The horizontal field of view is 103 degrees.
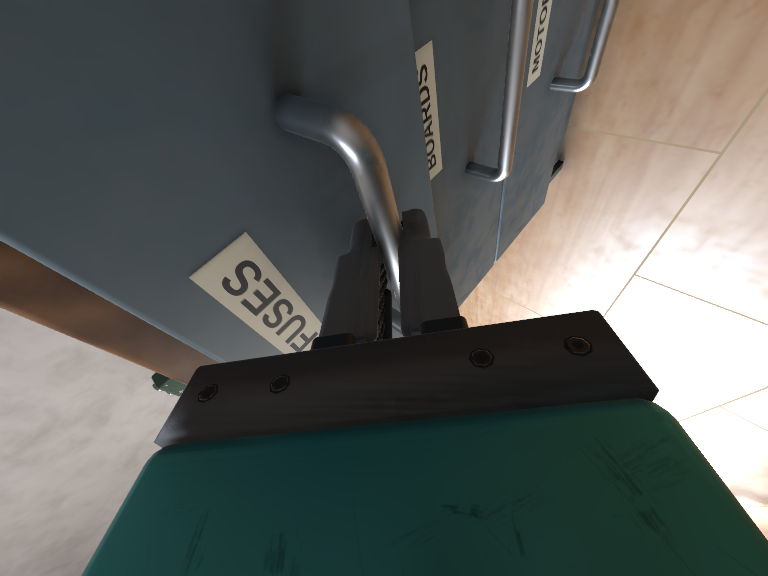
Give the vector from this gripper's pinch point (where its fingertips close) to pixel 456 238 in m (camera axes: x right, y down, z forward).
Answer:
(0.076, -0.031, 0.190)

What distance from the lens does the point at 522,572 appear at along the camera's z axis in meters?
0.036

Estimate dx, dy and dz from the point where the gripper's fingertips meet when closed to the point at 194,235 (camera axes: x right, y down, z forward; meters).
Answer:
(-0.070, 0.006, -0.046)

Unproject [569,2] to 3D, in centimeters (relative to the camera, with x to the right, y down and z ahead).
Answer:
(17.3, -26.6, 28.4)

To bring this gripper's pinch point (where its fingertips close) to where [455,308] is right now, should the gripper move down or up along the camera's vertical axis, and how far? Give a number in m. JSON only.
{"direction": "down", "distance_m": 0.030}

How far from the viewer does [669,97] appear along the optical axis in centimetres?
41.5

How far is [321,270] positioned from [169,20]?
103 millimetres

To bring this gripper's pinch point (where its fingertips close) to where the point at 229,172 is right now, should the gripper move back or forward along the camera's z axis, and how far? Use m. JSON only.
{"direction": "back", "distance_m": 0.047}

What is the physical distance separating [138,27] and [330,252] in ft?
0.328

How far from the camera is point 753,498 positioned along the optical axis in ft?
2.967

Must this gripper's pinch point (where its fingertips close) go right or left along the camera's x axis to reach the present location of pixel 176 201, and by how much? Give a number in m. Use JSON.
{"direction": "left", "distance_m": 0.071}

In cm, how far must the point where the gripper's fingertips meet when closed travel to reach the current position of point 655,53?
50.8

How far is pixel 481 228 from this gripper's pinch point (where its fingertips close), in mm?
263

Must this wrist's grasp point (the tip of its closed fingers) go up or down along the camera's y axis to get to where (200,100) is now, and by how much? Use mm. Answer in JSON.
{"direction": "up", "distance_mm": 31}

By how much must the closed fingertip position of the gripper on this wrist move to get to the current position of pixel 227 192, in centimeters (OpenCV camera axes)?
(-6.0, -0.9, -4.5)

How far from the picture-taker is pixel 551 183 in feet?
2.044

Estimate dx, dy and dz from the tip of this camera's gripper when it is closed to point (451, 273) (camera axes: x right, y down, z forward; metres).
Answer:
(0.079, 0.006, 0.226)

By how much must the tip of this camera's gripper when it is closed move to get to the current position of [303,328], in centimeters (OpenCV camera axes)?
(-4.9, 4.7, 1.7)

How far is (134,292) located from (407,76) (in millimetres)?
142

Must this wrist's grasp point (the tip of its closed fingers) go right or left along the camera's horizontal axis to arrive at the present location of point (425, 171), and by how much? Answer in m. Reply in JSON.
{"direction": "right", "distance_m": 0.020}
